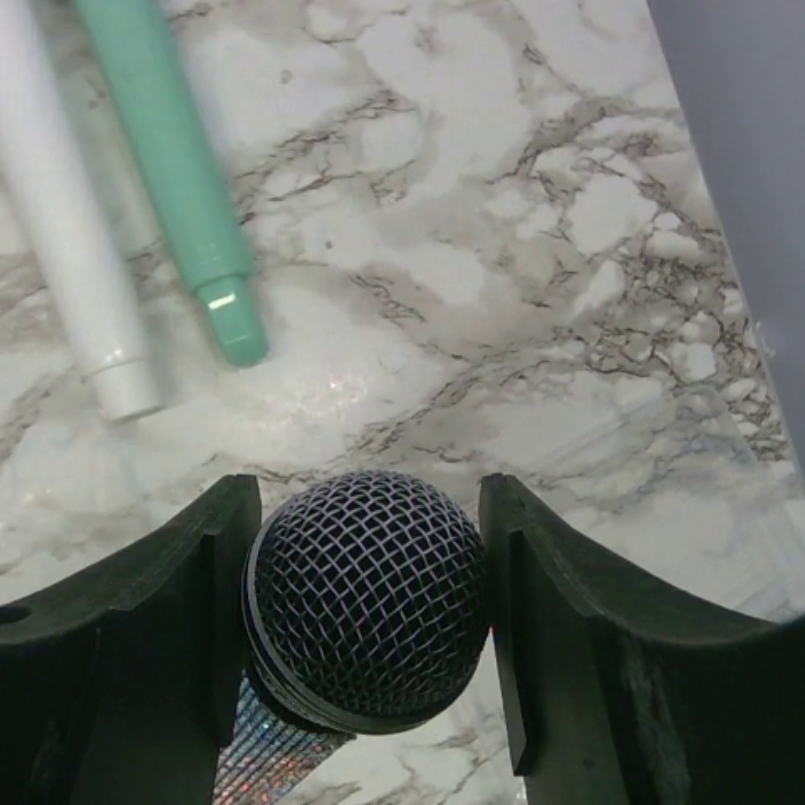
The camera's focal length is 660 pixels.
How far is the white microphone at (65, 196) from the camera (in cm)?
26.1
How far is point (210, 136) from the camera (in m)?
0.305
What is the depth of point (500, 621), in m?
0.128
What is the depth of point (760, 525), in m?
0.374
